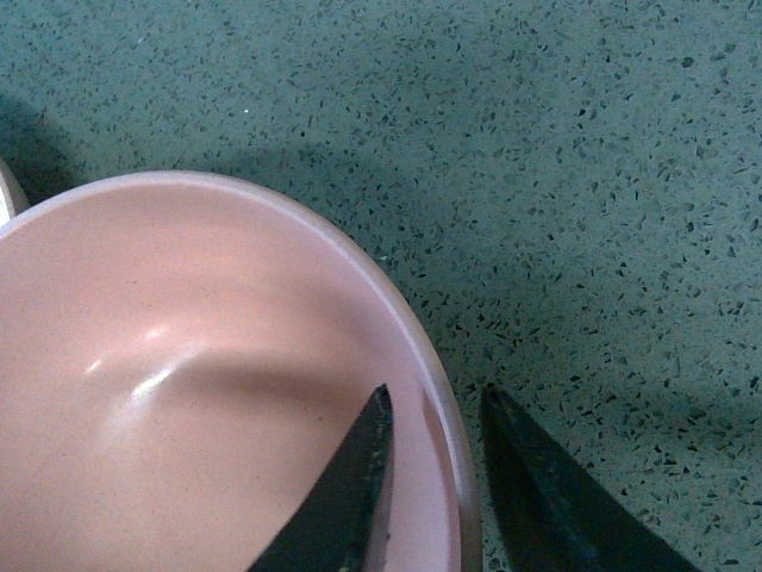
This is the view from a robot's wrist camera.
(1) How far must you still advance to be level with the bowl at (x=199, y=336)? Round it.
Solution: 4 cm
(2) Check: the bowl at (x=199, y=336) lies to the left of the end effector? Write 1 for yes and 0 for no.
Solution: 1
